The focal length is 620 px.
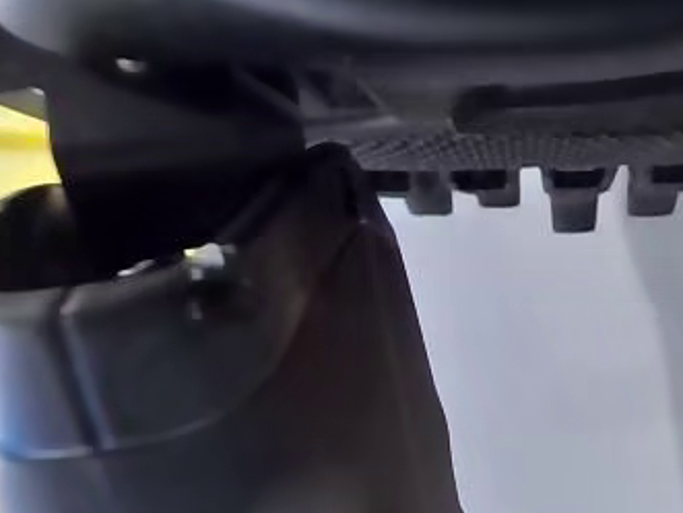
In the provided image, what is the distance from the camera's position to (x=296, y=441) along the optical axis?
60mm

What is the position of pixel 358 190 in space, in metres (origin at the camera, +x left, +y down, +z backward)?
(-0.002, -0.008, -0.076)

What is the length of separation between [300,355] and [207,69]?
3.0 cm

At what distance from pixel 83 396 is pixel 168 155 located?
0.081ft

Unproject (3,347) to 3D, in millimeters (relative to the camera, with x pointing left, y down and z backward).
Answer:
(27, 8, -58)

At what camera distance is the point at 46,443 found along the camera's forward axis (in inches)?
2.29

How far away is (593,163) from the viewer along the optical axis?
8.9cm

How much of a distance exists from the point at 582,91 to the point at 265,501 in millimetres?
51

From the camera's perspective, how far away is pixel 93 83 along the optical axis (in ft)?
0.23

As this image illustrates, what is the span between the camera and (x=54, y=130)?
2.76 inches

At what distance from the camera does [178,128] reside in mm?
66

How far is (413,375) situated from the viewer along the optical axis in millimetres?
77

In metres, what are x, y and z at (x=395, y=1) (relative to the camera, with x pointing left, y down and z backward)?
(-0.005, -0.022, -0.055)

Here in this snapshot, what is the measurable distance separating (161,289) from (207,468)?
0.053 ft

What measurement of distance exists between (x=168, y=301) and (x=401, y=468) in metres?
0.03

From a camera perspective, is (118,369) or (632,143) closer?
(118,369)

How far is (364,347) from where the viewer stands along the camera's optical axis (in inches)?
2.72

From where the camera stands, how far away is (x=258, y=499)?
0.06 meters
